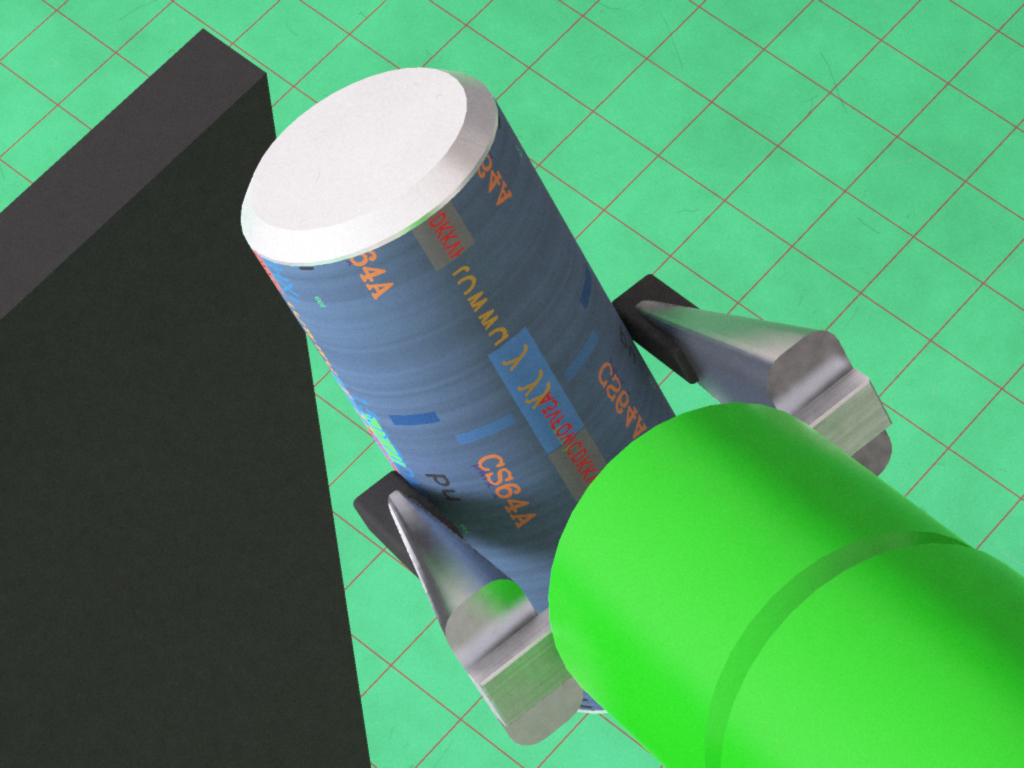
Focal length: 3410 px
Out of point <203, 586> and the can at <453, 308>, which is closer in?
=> can at <453, 308>
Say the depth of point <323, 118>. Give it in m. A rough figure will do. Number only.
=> 0.64
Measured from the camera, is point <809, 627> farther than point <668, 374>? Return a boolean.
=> false
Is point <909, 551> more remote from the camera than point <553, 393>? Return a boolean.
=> false
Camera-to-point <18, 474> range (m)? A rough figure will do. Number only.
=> 0.79
